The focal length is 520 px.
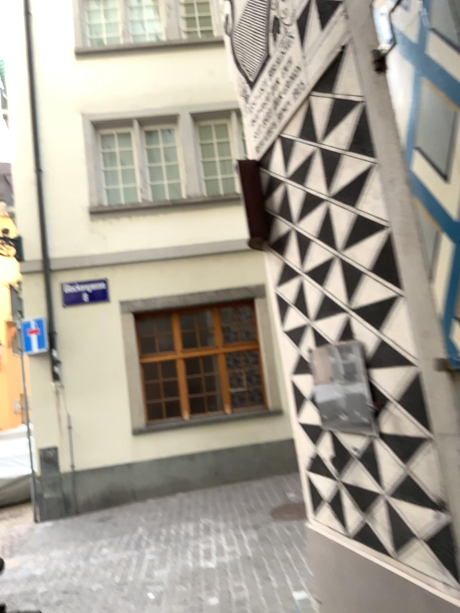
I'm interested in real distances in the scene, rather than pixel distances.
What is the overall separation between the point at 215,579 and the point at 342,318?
295 centimetres

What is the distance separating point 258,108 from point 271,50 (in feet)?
1.06

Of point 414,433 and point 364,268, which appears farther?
point 364,268

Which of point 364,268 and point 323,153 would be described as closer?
point 364,268

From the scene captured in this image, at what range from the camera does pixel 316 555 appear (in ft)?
9.28

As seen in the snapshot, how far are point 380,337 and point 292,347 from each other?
94 cm

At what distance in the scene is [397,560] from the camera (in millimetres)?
2119

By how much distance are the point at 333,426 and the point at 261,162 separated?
1.59m

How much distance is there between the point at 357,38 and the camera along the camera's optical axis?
80.9 inches

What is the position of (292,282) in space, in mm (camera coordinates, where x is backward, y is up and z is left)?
(-2879, 123, -341)

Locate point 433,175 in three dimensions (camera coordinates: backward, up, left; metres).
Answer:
(-1.69, 0.42, -0.66)

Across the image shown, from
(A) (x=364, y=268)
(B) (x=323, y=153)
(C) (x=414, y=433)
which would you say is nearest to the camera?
(C) (x=414, y=433)

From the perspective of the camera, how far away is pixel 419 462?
193 centimetres

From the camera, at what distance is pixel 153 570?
15.3 ft

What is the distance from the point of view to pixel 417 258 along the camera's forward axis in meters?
1.84

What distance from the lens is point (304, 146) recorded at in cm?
259

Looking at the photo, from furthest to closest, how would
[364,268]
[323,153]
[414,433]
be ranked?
[323,153] → [364,268] → [414,433]

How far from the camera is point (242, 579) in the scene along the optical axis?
4.16 meters

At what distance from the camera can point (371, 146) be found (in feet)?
6.68

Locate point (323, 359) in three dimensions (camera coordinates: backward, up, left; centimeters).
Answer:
(-259, -27, -46)

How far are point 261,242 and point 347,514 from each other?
61.7 inches

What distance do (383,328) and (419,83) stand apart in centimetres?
90
